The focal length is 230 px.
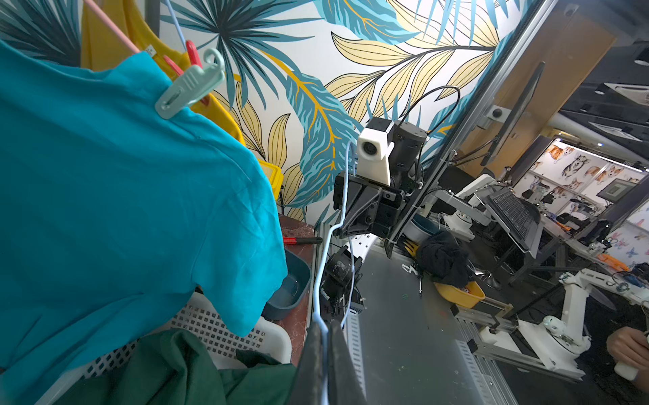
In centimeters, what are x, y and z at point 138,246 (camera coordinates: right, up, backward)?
(-22.1, -5.0, -26.9)

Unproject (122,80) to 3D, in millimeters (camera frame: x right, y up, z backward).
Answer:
(-142, 80, -160)

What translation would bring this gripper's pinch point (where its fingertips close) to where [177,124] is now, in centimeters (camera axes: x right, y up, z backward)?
(-11.7, 10.9, -8.6)

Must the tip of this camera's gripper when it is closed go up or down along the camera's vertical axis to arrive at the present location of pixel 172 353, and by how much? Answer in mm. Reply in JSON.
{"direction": "down", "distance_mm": 116}

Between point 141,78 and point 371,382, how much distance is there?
2.048ft

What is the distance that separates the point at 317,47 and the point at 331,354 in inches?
28.48

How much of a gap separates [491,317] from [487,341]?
118mm

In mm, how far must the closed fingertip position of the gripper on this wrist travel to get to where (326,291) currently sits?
556

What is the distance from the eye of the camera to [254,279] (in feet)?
0.801

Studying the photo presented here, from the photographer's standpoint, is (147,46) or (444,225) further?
(444,225)

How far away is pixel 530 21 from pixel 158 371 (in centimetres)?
102.5

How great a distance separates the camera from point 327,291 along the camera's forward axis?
0.619 meters

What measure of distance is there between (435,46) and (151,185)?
74.3 centimetres

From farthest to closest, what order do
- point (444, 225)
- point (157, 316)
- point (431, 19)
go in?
1. point (444, 225)
2. point (431, 19)
3. point (157, 316)

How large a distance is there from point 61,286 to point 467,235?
1541 millimetres

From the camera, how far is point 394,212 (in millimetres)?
333

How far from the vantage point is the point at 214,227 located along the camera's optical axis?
232mm

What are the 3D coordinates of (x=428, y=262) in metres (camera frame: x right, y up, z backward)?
(0.377, -0.205, -0.819)

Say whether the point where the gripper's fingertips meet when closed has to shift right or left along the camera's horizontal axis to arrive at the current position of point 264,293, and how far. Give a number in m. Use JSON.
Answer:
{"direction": "left", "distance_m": 0.070}

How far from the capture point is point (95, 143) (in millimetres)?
190

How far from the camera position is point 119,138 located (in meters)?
0.187

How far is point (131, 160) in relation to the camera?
0.658 ft

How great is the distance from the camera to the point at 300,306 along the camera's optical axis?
23.30 inches

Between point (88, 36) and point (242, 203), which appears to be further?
point (88, 36)

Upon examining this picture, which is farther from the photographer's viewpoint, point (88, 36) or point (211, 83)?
point (88, 36)

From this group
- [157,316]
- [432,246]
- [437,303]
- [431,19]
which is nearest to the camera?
[157,316]

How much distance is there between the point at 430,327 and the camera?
69.9cm
